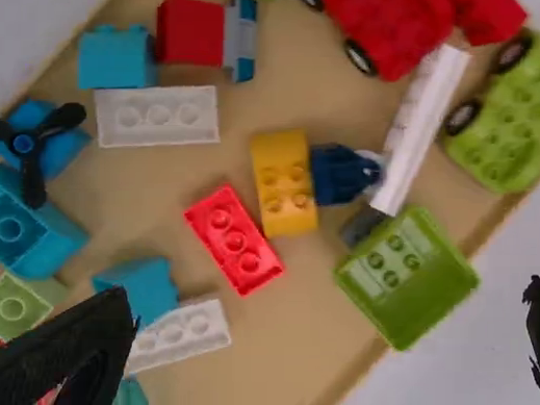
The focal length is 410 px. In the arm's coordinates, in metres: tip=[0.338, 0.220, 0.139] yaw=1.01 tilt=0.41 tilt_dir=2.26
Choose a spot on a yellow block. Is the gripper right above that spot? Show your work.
Yellow block: at (283, 182)
Spot straight below the gripper: (296, 202)
Error right in the image ~ -0.007 m
Error up in the image ~ 0.012 m
Image right, in the arm's axes = (cos(yaw), sin(yaw)) = (cos(1.01), sin(1.01)) = (0.532, 0.847)
Image up, in the arm's axes = (-sin(yaw), cos(yaw)) = (-0.847, 0.532)
Move = error right * image right + error up * image up = -0.007 * (0.532, 0.847) + 0.012 * (-0.847, 0.532) = (-0.014, 0.000) m
Target = tip + move = (0.338, 0.220) + (-0.014, 0.000) = (0.324, 0.220) m
Length of the move = sqrt((-0.014)**2 + 0.000**2) = 0.014 m
Lined up (within 0.02 m)? 0.014 < 0.02, so yes
